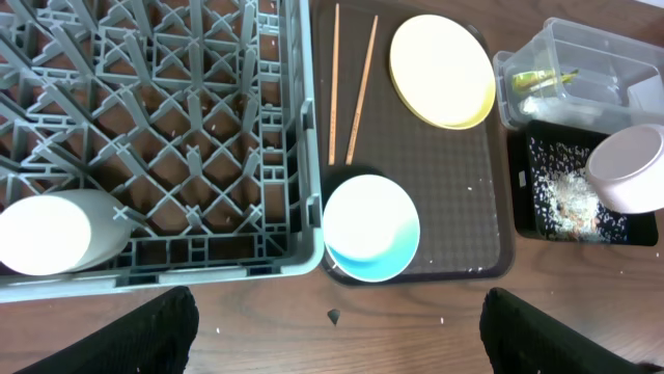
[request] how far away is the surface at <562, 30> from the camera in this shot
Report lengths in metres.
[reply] 0.502 metres
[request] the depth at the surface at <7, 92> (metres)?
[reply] 0.325 metres
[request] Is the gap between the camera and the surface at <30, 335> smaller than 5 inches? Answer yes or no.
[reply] No
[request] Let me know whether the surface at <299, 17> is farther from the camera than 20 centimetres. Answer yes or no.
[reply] Yes
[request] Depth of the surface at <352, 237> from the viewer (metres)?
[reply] 0.416 metres
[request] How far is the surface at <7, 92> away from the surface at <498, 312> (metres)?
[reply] 0.450 metres
